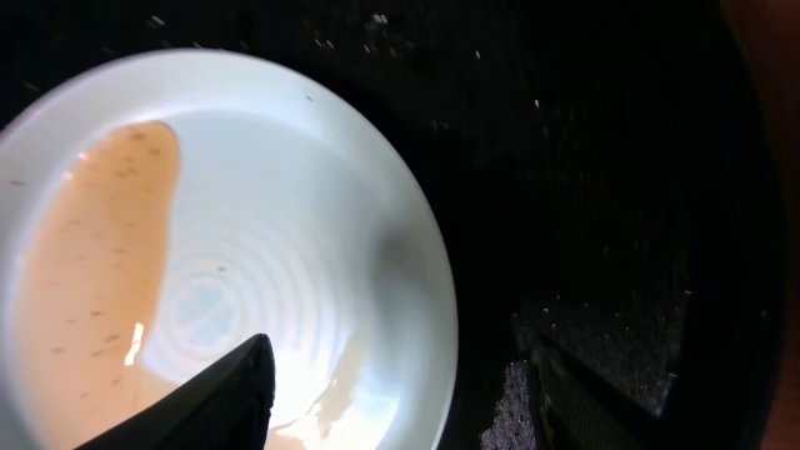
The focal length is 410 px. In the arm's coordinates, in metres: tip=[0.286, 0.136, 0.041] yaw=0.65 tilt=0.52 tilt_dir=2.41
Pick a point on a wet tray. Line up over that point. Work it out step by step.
Wet tray: pixel (600, 188)
Spot straight below the gripper: (411, 332)
Offset right in the picture ≈ 0.067 m
Offset up in the picture ≈ 0.051 m
Picture right, in the arm's axes = (cos(yaw), sin(yaw)) = (cos(0.65), sin(0.65)) = (0.796, 0.605)
Picture up, in the arm's axes = (-sin(yaw), cos(yaw)) = (-0.605, 0.796)
Move = offset right * picture right + offset up * picture up = 0.067 * (0.796, 0.605) + 0.051 * (-0.605, 0.796) = (0.022, 0.081) m
Goal = tip + move = (0.286, 0.136) + (0.022, 0.081) = (0.308, 0.217) m
Length of the move = sqrt(0.022^2 + 0.081^2) = 0.084 m
Lined up already (within 0.02 m)? 0.084 >= 0.02, so no
